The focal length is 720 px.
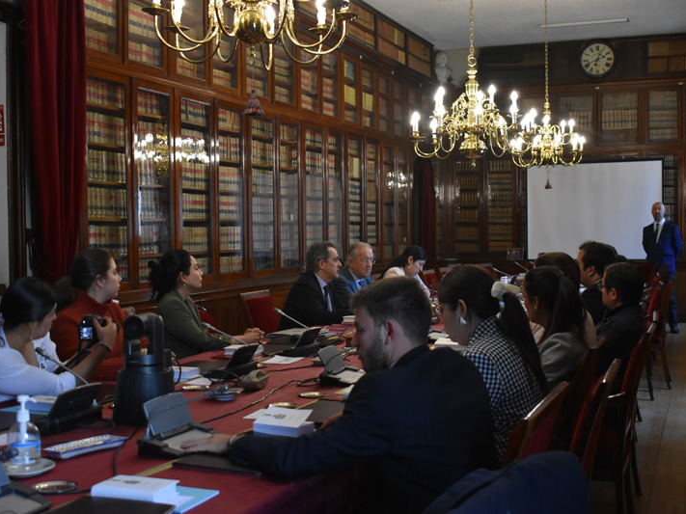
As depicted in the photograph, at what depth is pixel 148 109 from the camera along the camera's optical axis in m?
5.27

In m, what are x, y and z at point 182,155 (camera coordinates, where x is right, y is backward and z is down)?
(-1.24, -5.59, -0.78)

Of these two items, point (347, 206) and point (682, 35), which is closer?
point (347, 206)

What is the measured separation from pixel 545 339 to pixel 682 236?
334 inches

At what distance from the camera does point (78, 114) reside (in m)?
4.52

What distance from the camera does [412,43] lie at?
1001 cm

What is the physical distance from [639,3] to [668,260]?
3374 millimetres

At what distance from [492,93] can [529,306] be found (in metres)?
3.11

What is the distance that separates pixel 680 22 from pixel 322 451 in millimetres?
9834

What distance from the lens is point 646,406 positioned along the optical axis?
548 centimetres

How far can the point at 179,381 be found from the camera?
2.84m

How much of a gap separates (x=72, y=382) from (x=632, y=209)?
31.4 feet

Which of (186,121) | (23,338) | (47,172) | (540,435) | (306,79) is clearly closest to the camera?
(540,435)

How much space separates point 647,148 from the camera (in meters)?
10.5

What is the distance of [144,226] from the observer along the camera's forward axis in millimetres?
5218

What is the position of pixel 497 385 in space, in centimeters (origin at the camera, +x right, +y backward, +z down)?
(47, -219, 39)

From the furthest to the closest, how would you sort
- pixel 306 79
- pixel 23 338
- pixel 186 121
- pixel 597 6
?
pixel 597 6 → pixel 306 79 → pixel 186 121 → pixel 23 338

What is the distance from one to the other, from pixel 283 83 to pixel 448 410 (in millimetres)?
5581

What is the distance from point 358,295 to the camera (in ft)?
6.67

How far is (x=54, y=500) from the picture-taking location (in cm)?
157

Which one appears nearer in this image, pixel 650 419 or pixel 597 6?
pixel 650 419

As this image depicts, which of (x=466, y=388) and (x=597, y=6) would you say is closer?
(x=466, y=388)

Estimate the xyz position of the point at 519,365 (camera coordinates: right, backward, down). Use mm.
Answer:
(553, -2272, 339)
